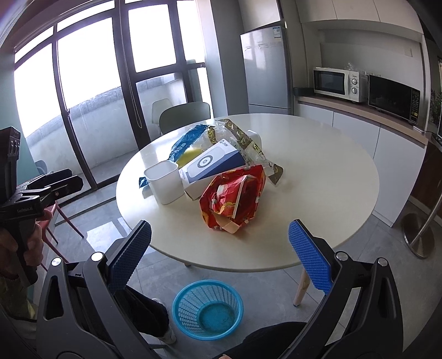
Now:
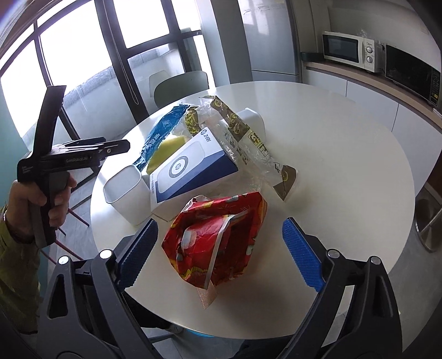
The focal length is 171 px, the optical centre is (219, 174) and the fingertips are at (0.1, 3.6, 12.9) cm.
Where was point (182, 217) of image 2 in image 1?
[216, 179]
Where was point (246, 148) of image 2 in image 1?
[249, 154]
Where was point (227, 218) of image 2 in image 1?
[245, 176]
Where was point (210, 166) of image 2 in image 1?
[228, 159]
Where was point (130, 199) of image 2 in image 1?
[168, 180]
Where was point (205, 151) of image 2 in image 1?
[225, 151]
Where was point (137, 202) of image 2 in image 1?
[172, 184]
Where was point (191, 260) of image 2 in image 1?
[225, 198]
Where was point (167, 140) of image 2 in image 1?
[189, 150]
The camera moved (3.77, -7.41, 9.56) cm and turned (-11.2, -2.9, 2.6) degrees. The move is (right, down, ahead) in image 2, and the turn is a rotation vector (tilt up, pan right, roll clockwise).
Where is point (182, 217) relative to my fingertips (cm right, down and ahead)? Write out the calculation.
Match in image 1: (216, 179)
Lens distortion: small
Without the rotation = (216, 179) rotated by (11.2, 2.9, -2.6) degrees = (224, 145)
Shift in y = 145 - 217 = -72 px
Pixels from centre = 145 - 174 = -29 px
Depth = (focal length * move down - pixels from centre * move ahead) / shift = (171 * (-7.41) - (-29) * 9.56) / (-72) = (-1267.11 - (-277.24)) / (-72) = -989.87 / (-72) = 13.7 cm
Right of the camera: about -3.2 cm
Down from the camera: about 3.6 cm
From the fingertips = (right, down, depth) - fingertips = (-3.2, 3.6, 13.7) - (0.1, 3.6, 12.9) = (-3.3, 0.0, 0.8) cm
Would closing now pinch that exact spot? maybe
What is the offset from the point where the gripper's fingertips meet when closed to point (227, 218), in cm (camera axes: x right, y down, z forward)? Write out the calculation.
Match in image 1: (245, 176)
Lens distortion: small
Without the rotation = (245, 176) rotated by (11.2, 2.9, -2.6) degrees = (254, 141)
Shift in y = 141 - 218 = -77 px
Pixels from centre = 141 - 174 = -33 px
Depth = (focal length * move down - pixels from centre * move ahead) / shift = (171 * (-7.41) - (-33) * 9.56) / (-77) = (-1267.11 - (-315.48)) / (-77) = -951.63 / (-77) = 12.4 cm
Right of the camera = (x - centre x) * depth / focal length = (227 - 219) * 12.4 / 171 = 0.6 cm
Down from the camera = (y - centre y) * depth / focal length = (218 - 174) * 12.4 / 171 = 3.2 cm
From the fingertips = (right, down, depth) - fingertips = (0.6, 3.2, 12.4) - (0.1, 3.6, 12.9) = (0.5, -0.4, -0.5) cm
Would closing now pinch that exact spot? yes
